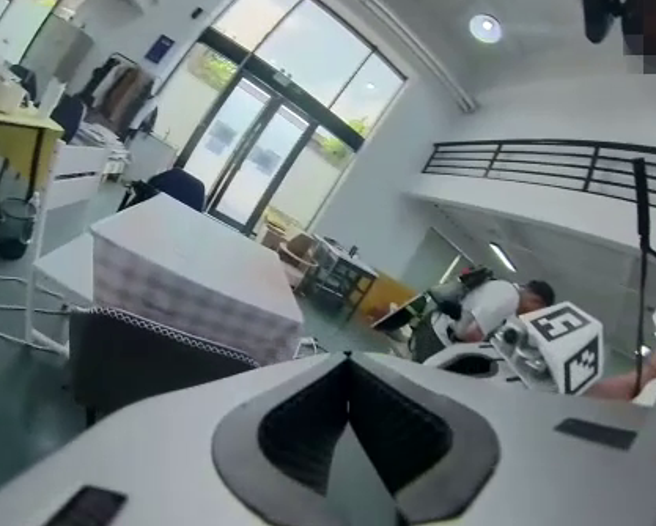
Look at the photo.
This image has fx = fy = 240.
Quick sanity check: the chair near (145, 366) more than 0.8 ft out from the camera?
yes

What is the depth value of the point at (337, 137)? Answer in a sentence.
The z-distance from the camera to the point at (337, 137) is 13.2 ft.

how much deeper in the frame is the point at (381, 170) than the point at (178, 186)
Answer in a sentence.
Relative to the point at (178, 186), the point at (381, 170) is further back by 9.1 ft.

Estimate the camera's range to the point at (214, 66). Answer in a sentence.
The distance between the lens and the point at (214, 66) is 9.9 ft.

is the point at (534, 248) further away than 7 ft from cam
yes

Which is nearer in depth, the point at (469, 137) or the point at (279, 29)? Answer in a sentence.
Comparing the point at (469, 137) with the point at (279, 29), the nearer to the camera is the point at (279, 29).

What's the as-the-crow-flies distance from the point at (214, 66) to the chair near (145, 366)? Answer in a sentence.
The direct distance between the point at (214, 66) and the chair near (145, 366) works out to 15.1 ft.

